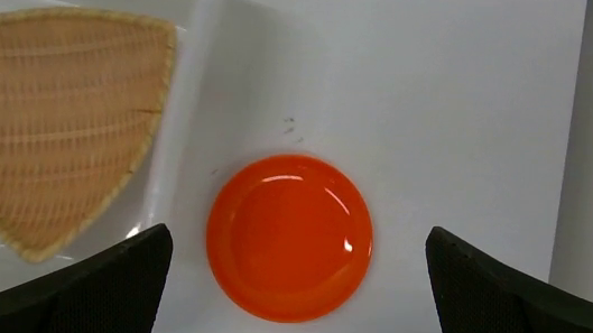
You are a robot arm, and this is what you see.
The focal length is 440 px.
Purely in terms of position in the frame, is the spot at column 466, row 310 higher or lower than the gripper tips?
lower

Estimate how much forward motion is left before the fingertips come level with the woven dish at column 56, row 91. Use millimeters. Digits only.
226

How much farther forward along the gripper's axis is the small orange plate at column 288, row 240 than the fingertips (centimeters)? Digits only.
13.8

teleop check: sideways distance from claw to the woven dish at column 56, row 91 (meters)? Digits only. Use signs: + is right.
-0.226

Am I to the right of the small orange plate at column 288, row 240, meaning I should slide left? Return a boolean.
true

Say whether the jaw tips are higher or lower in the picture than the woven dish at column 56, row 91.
lower

